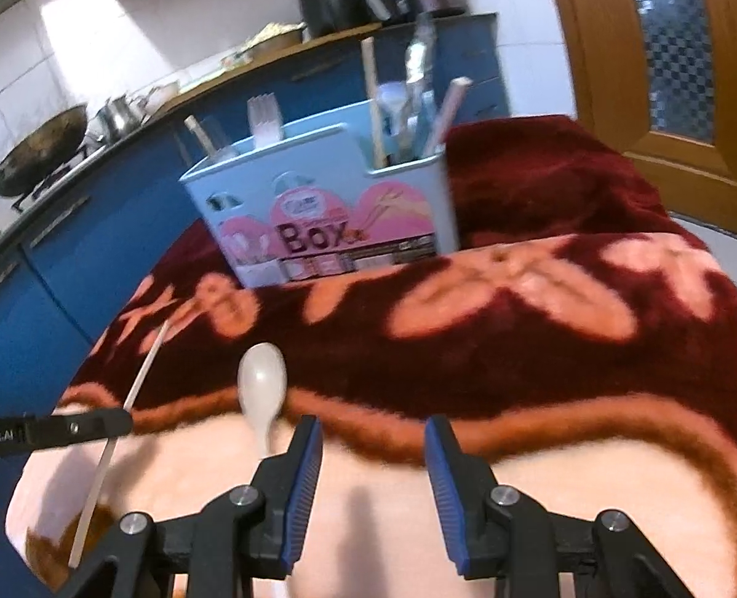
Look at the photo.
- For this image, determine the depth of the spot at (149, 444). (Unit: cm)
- 21 cm.
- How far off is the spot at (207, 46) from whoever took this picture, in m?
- 0.98 m.
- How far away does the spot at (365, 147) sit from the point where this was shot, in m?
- 0.27 m.
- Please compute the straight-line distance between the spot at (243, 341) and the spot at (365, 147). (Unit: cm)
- 17 cm.
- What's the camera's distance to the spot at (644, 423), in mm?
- 121 mm.
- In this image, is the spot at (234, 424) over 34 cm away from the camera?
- No.
